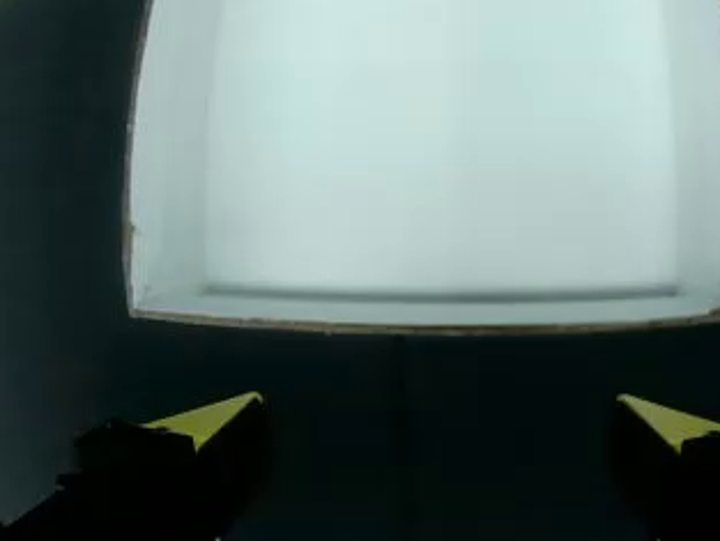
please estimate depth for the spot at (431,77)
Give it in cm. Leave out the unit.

33.3

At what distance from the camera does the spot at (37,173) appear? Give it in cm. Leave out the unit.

41.0

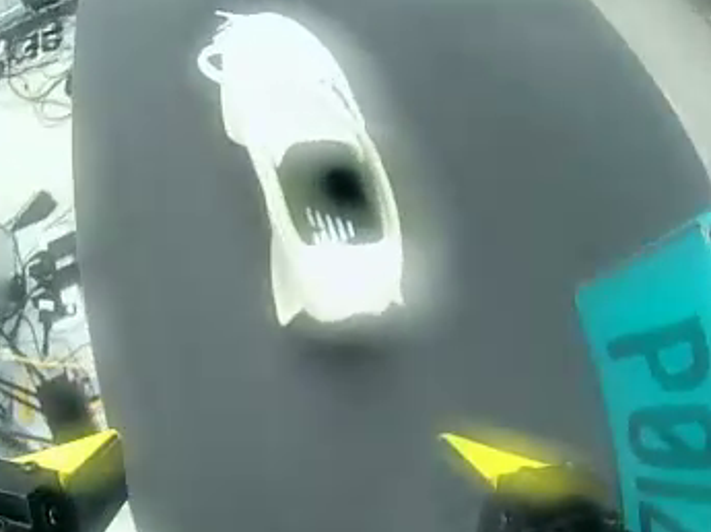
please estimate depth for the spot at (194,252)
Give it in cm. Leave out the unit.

32.2

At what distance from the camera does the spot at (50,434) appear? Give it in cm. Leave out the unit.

79.1

